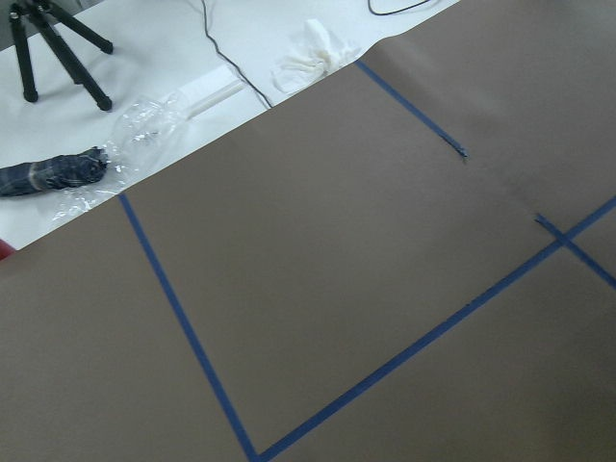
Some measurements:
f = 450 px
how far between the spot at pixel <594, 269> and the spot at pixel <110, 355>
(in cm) Close to 53.5 centimeters.
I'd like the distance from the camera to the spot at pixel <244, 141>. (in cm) The camera is 63.2 centimeters from the spot at pixel <244, 141>.
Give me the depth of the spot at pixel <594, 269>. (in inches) Its depth is about 18.8 inches.
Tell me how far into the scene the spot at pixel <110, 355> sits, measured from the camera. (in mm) It's about 499 millimeters away.
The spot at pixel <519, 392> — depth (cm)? Maybe 42.7 centimeters.
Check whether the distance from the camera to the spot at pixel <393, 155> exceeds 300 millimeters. Yes
